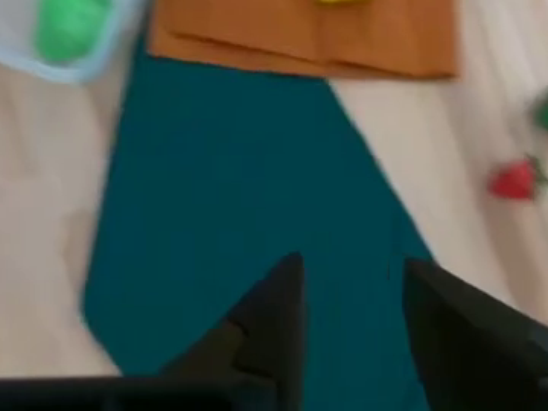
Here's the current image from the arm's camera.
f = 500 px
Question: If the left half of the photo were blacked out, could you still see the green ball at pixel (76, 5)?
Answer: no

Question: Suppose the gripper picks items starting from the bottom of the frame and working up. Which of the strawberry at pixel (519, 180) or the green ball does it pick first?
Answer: the strawberry

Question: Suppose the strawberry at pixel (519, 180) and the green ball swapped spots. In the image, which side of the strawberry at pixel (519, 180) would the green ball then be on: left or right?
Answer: right

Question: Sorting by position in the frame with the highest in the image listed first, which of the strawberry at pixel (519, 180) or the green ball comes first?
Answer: the green ball

